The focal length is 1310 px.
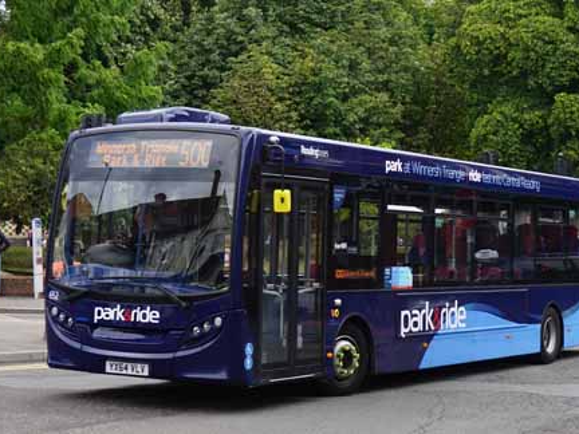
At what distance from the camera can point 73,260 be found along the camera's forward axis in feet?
44.1

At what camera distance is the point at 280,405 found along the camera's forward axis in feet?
44.9

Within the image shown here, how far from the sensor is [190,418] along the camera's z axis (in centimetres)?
1238

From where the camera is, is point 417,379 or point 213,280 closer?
point 213,280

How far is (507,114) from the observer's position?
4609 cm

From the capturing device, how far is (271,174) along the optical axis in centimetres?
1328

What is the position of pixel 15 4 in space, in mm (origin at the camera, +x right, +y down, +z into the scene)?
(-8974, -6958, 43222)

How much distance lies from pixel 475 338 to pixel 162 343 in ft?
19.2

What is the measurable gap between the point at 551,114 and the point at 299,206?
32544 millimetres

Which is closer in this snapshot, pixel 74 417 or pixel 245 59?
pixel 74 417

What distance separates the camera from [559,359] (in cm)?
2046

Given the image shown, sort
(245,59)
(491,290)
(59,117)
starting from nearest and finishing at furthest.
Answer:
(491,290) < (59,117) < (245,59)

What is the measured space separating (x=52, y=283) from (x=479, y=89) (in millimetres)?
37402

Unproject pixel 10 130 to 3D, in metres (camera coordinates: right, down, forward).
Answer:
(-9.04, -2.80, 42.69)

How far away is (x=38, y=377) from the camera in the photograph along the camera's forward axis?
625 inches

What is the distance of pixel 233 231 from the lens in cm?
1275

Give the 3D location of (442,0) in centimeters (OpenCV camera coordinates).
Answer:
(682, -963, 5818)

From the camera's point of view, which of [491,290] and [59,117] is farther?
[59,117]

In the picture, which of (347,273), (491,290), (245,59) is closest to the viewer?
(347,273)

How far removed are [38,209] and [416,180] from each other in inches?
998

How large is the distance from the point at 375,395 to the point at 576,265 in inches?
263

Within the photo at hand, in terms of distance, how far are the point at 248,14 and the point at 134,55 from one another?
26.8ft

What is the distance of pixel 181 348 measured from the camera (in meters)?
12.7
